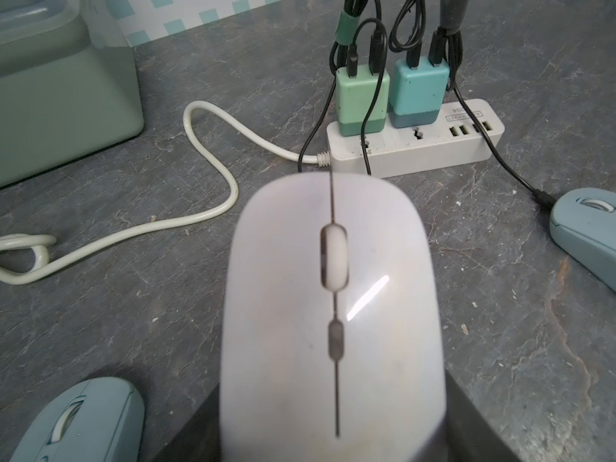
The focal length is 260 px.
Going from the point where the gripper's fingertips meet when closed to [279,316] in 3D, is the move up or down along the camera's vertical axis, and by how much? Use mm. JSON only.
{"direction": "up", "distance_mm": 28}

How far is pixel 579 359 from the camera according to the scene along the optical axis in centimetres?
14.8

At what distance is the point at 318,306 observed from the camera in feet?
0.209

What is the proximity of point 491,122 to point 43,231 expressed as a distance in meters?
0.416

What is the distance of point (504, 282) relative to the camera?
177mm

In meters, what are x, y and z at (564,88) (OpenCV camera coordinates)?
(0.296, -0.154, 0.262)

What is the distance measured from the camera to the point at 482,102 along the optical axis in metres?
0.226

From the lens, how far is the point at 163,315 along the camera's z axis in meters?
0.206

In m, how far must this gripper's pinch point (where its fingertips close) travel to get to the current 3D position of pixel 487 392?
0.122

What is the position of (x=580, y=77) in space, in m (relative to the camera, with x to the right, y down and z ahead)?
(0.324, -0.171, 0.268)

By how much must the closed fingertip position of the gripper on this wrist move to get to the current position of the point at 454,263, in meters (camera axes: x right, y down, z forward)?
(0.103, -0.024, 0.094)

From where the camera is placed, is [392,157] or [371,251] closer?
[371,251]

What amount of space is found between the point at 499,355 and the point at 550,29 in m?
0.435

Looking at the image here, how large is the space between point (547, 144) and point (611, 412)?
21.2 centimetres

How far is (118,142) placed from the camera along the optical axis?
0.977ft

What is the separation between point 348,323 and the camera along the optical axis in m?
0.062

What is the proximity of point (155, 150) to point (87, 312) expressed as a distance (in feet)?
0.524

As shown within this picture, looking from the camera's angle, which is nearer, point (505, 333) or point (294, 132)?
point (505, 333)

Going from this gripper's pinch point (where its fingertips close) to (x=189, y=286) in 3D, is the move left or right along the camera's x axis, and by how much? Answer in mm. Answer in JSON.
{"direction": "left", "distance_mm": 102}

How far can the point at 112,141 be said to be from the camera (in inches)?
11.45

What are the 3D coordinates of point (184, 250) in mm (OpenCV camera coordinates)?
(-103, 15, 232)

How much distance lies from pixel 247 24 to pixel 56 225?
0.366 meters

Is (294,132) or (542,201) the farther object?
(294,132)

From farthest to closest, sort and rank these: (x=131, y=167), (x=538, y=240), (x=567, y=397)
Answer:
(x=131, y=167), (x=538, y=240), (x=567, y=397)

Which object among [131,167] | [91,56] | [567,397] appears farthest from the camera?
[131,167]

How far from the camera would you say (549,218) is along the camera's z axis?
0.185 m

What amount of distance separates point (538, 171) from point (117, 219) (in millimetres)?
391
